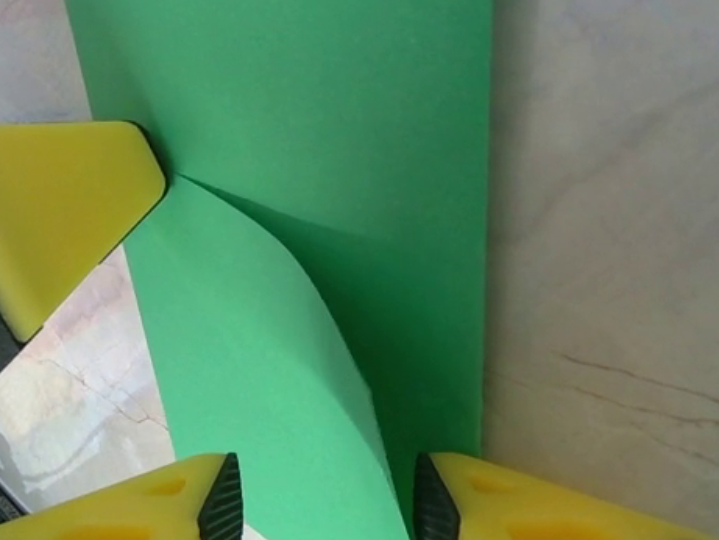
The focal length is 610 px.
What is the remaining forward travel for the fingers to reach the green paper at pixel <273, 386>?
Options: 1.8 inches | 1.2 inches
1.2 inches
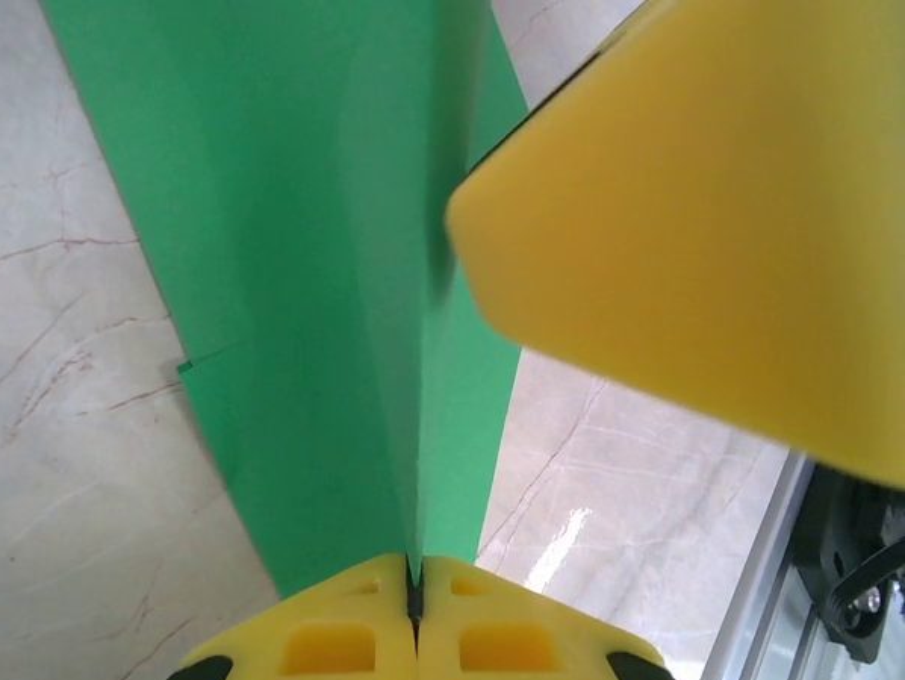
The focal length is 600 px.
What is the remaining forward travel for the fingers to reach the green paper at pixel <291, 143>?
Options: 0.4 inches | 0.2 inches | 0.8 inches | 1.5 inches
1.5 inches
